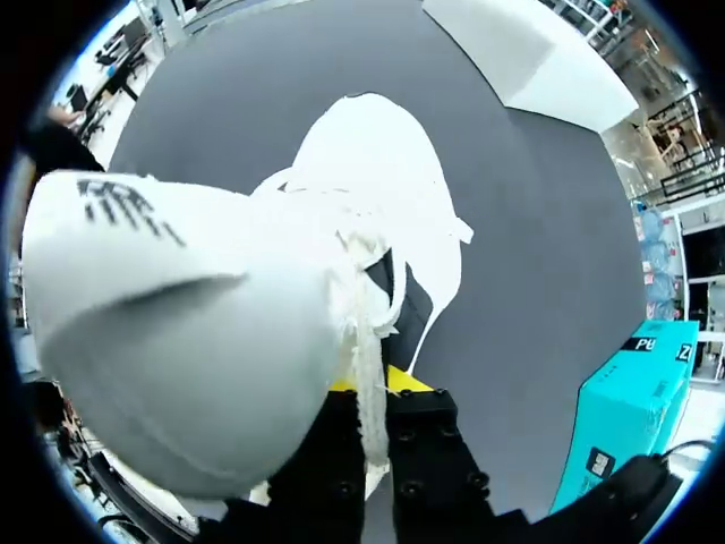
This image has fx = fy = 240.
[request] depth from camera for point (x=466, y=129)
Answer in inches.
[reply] 8.8
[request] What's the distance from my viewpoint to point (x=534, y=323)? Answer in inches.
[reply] 8.5
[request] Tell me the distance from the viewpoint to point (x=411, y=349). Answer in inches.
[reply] 8.0
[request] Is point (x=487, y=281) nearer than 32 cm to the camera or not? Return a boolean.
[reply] True
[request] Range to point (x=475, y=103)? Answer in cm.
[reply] 22.9
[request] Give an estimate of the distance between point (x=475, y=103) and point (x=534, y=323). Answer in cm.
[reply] 28.1
